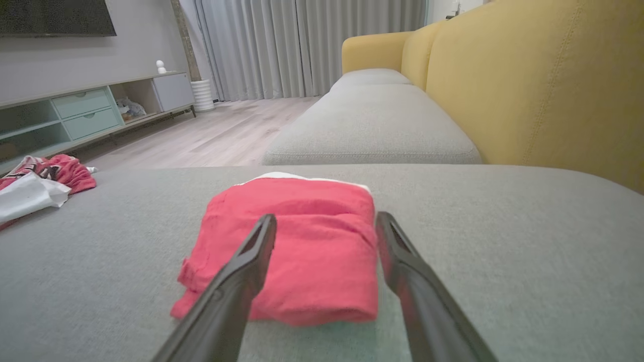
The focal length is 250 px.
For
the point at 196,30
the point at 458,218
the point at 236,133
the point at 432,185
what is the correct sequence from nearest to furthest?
the point at 458,218
the point at 432,185
the point at 236,133
the point at 196,30

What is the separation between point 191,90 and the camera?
2.82 m

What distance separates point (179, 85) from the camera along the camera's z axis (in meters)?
2.64

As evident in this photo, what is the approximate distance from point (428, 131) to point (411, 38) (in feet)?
6.11

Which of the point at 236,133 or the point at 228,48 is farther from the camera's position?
the point at 228,48

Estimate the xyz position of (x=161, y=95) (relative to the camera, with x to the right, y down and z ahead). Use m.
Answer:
(-1.602, -1.048, 2.421)

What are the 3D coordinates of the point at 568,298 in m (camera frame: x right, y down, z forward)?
(0.188, 0.075, 0.180)

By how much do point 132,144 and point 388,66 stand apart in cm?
252.7

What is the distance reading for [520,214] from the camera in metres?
0.27

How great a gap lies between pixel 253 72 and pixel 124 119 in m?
2.00

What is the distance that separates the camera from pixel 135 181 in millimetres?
445

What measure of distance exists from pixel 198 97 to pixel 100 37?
3.545 ft

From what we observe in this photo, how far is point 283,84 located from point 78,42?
226.5 centimetres

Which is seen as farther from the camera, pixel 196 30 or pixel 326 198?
pixel 196 30

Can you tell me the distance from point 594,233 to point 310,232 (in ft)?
0.95

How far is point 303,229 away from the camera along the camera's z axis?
19.3 cm

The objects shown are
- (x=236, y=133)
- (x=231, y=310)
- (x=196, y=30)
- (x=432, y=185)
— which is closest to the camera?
(x=231, y=310)

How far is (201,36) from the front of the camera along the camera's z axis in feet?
11.30

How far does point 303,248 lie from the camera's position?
0.18 meters

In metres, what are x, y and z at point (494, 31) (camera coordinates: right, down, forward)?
(0.453, -0.446, 0.628)

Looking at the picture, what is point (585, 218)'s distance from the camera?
10.21 inches

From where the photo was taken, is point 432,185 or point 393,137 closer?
point 432,185

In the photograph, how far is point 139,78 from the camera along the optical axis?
218.5 cm
